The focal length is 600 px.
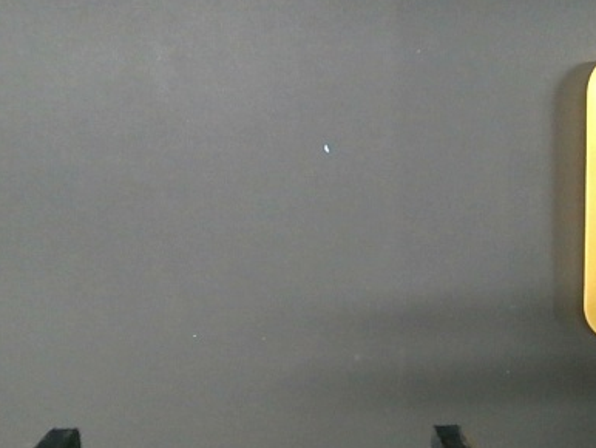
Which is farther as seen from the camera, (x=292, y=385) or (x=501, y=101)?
(x=292, y=385)

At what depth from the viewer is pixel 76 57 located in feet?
1.833

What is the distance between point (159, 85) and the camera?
56.0 centimetres

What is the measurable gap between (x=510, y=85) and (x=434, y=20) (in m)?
0.092

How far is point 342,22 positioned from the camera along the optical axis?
0.550 meters

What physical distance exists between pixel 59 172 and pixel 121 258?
3.97 inches

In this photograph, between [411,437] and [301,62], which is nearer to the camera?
[301,62]

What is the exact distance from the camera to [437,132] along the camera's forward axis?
55.9 cm

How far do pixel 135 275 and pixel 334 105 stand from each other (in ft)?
0.825

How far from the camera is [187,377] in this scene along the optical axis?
1.946ft

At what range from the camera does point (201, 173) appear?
569 mm

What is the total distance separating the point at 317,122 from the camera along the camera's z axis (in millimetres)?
561

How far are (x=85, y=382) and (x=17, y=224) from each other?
0.170 meters

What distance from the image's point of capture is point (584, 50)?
0.548 meters

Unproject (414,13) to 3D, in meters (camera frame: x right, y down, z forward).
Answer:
(0.106, -0.191, 0.548)

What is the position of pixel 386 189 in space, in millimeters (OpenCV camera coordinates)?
(84, -32, 567)

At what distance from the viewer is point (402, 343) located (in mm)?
584

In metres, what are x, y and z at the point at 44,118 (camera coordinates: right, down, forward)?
(-0.240, -0.100, 0.566)

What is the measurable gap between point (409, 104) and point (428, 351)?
0.239 metres

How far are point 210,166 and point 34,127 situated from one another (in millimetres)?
171
